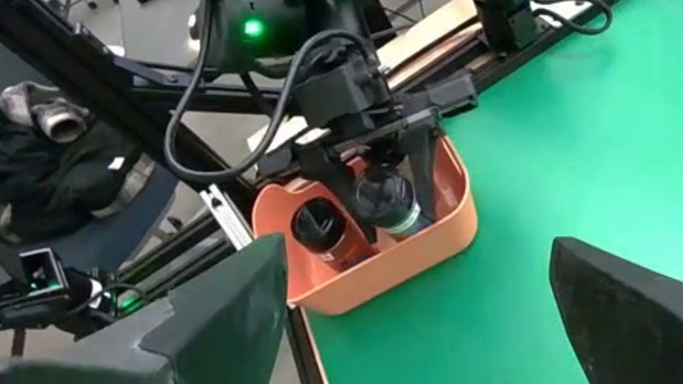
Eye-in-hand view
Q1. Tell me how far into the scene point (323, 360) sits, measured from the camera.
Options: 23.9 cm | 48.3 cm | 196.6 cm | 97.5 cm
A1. 48.3 cm

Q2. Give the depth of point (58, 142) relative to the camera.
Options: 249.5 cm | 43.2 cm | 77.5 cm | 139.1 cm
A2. 139.1 cm

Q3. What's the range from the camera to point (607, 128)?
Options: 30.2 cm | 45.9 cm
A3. 45.9 cm

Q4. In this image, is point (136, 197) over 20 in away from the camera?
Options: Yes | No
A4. Yes

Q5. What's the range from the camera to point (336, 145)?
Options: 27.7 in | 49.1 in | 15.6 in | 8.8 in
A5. 15.6 in

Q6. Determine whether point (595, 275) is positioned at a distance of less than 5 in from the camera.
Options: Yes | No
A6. Yes

